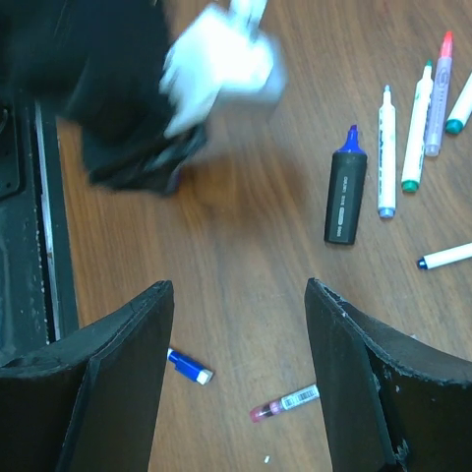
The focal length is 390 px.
Operator: How far is the black marker seen at column 345, row 197 beyond where the jaws currently end, along the gripper axis? (Unit: millimetres)
Robot: 141 millimeters
Operator: Tell me the sideways distance I'd have to cover to line up with the black marker seen at column 345, row 197. (Unit: millimetres)
Robot: right by 83 millimeters
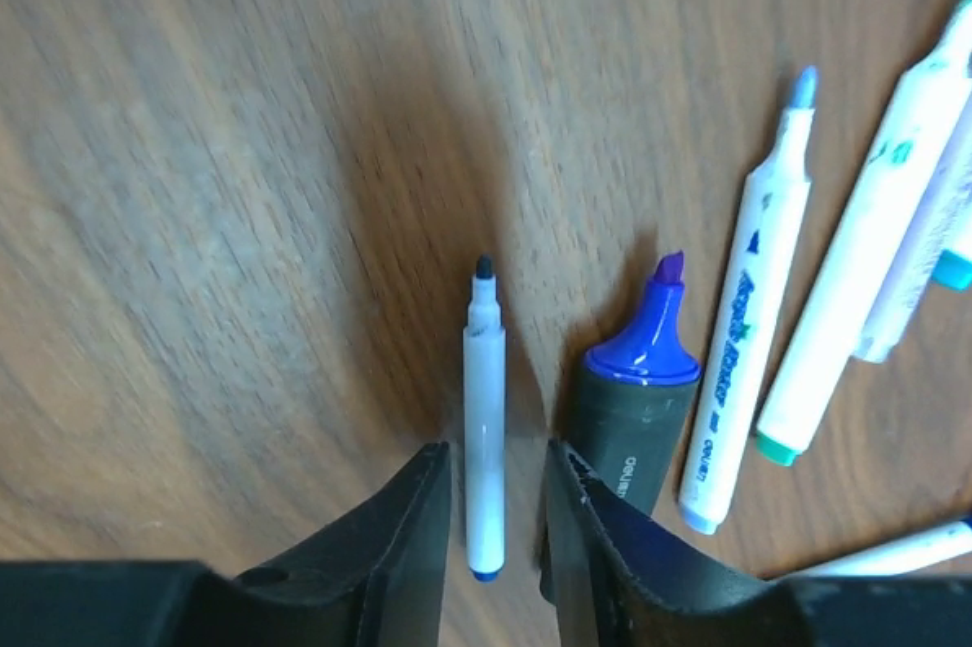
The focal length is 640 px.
Operator: How far is the white markers seen at column 751, row 349 beyond where the jaws currently end, along the gripper axis? (Unit: millimetres)
Robot: 16 millimeters
Operator: Tell me the sideways distance I'd have to cover to line up with the dark-bodied highlighter seen at column 628, row 422. (Unit: millimetres)
Robot: right by 29 millimeters
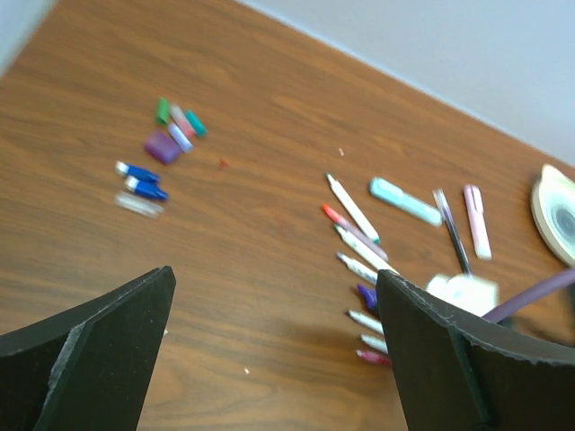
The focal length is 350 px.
Operator: How far is the teal pen seen at column 404, row 200 beyond where the jaws currently end, along the gripper axis? (Unit: millimetres)
Robot: 262 millimeters
Operator: Tell me the sideways distance I'd have to cover to line up with the teal pen seen at column 404, row 200. (Unit: millimetres)
Robot: right by 165 millimeters
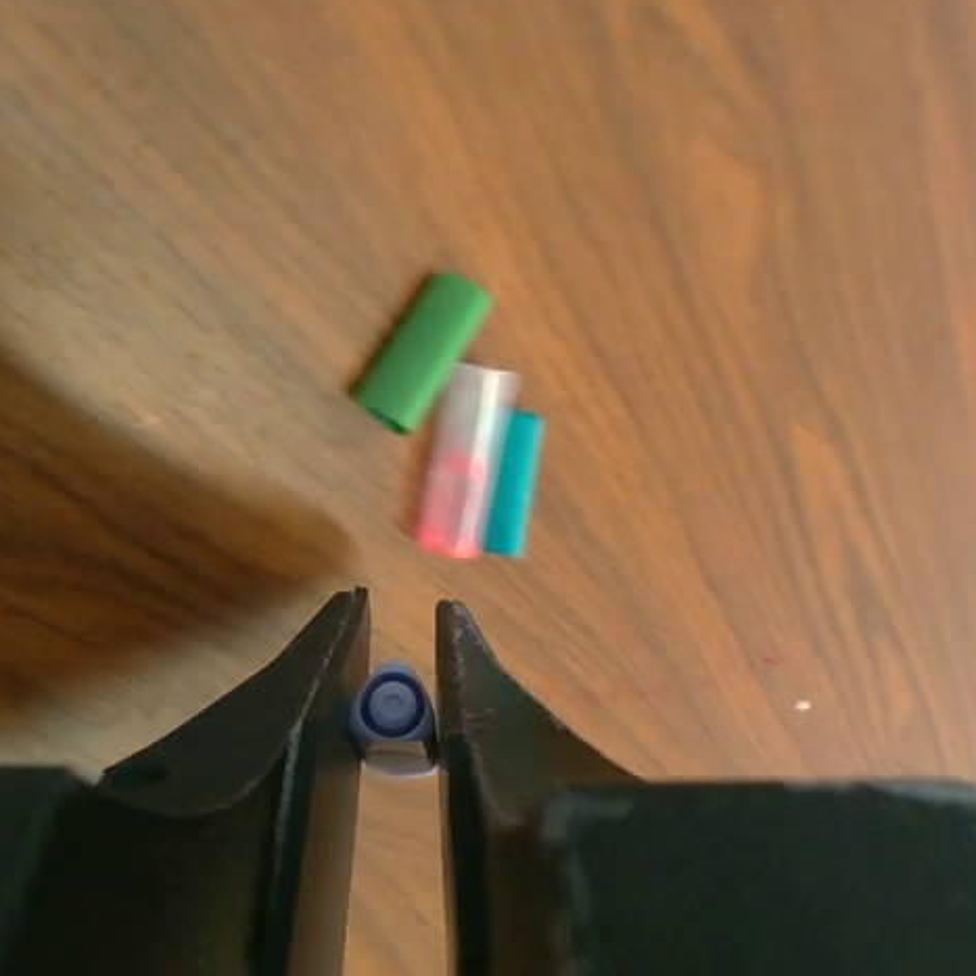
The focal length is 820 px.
Operator: How far is the teal cap seen at column 515, row 483 beyond where the jaws currently end, along the gripper axis? (Unit: millimetres)
Robot: 32 millimeters
Operator: Tell me the sideways distance I'd have to cover to line up with the green cap seen at column 423, row 352. (Unit: millimetres)
Robot: right by 4 millimeters
